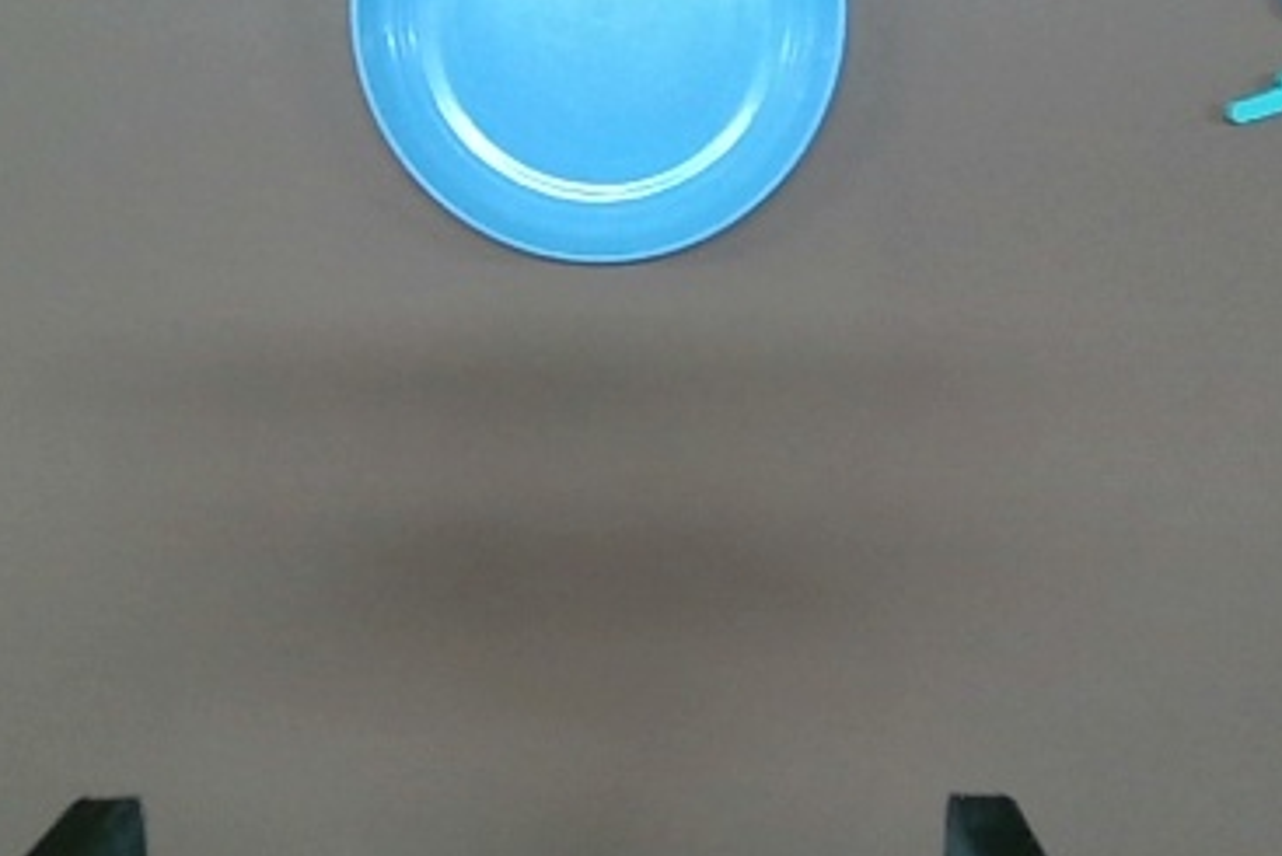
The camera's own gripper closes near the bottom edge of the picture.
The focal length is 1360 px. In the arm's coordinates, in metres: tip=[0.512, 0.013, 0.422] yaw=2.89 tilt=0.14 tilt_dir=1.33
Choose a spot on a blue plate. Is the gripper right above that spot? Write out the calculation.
Blue plate: pixel (595, 12)
Where the gripper would land: (608, 237)
Gap right in the image ≈ -0.003 m
Gap up in the image ≈ 0.093 m
Image right, in the arm's axes = (cos(yaw), sin(yaw)) = (cos(2.89), sin(2.89)) = (-0.969, 0.249)
Image up, in the arm's axes = (-sin(yaw), cos(yaw)) = (-0.249, -0.969)
Move = gap right · image right + gap up · image up = -0.003 · (-0.969, 0.249) + 0.093 · (-0.249, -0.969) = (-0.020, -0.091) m
Goal = tip + move = (0.512, 0.013) + (-0.020, -0.091) = (0.492, -0.078) m
Length of the move = √((-0.020)² + (-0.091)²) = 0.093 m
Lined up (within 0.02 m)? 0.093 ≥ 0.02, so no
